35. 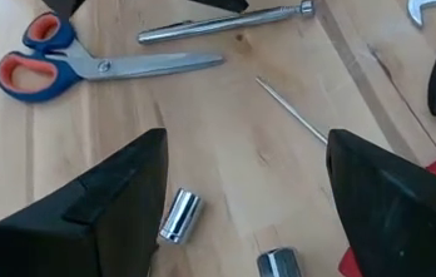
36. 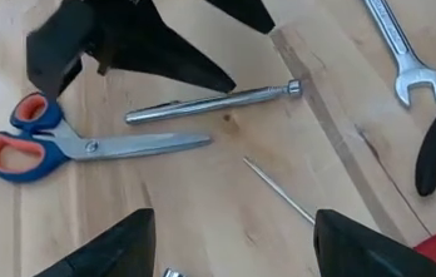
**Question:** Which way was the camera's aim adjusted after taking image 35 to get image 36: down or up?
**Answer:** Up

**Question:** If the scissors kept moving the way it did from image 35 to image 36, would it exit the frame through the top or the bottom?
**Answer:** The bottom

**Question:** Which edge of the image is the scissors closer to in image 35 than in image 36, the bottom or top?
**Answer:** Top

